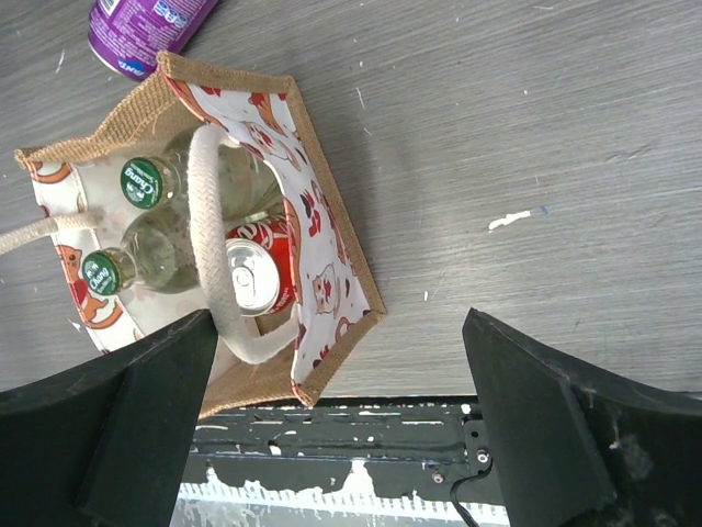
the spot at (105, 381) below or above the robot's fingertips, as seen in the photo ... below
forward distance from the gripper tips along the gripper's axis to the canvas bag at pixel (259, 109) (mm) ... 209
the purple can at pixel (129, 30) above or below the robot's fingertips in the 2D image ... above
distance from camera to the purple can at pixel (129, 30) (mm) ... 321
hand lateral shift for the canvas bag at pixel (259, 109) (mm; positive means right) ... -61
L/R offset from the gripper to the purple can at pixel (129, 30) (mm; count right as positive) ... -160
